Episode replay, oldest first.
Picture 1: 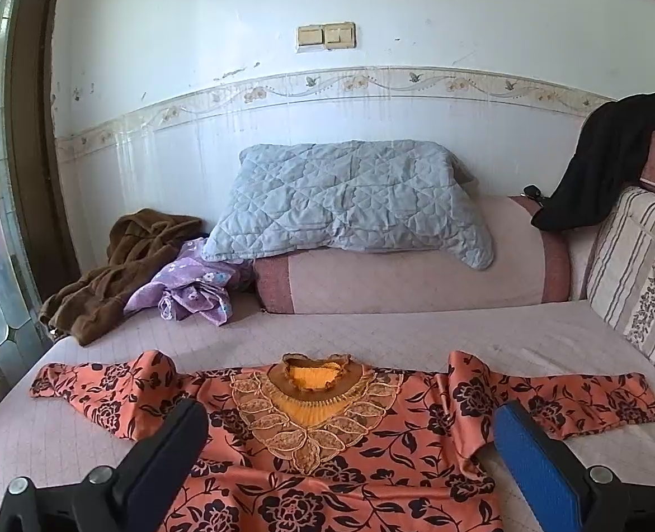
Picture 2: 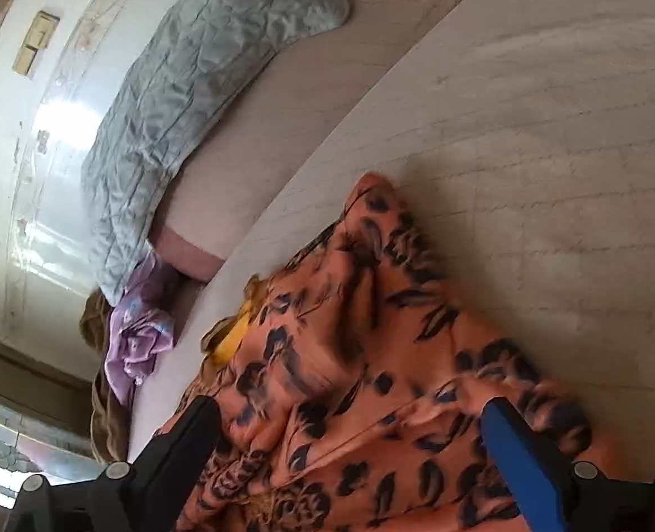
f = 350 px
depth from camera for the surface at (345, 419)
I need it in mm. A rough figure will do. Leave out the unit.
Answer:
184
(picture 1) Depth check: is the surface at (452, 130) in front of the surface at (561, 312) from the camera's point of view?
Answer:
no
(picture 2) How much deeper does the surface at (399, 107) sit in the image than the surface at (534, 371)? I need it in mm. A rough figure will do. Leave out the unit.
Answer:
218
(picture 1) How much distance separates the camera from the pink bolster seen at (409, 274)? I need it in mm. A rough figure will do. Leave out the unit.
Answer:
755
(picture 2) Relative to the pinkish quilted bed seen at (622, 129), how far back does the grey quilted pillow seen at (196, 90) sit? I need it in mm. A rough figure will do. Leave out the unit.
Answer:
292
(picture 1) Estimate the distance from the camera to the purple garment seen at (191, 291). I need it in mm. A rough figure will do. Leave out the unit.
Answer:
728
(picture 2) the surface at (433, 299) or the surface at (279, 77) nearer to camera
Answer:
surface at (433, 299)
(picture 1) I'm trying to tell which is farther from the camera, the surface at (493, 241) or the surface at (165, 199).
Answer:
surface at (165, 199)
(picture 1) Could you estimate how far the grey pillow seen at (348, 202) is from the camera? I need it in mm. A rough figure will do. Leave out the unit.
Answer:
720
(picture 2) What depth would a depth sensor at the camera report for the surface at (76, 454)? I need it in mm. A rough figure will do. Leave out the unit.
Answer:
845
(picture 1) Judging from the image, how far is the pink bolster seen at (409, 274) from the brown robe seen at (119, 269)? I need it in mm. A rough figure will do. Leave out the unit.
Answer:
751
